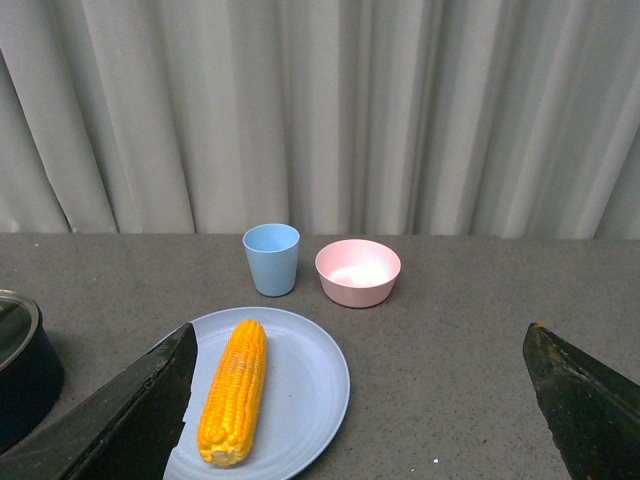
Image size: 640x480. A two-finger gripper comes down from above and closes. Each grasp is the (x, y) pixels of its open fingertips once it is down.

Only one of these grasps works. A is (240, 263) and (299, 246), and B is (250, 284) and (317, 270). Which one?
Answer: A

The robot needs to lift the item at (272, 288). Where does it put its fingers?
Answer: [[239, 258], [304, 253]]

